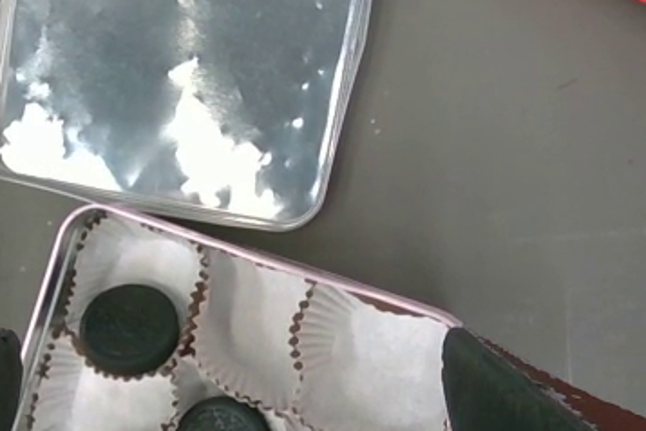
Could the gripper sweep through the whole right half of the photo and hit the lid?
Answer: No.
Suppose a toy car drives from the lid straight to the photo's left side. Does it have to cross the middle of the photo?
Answer: No.
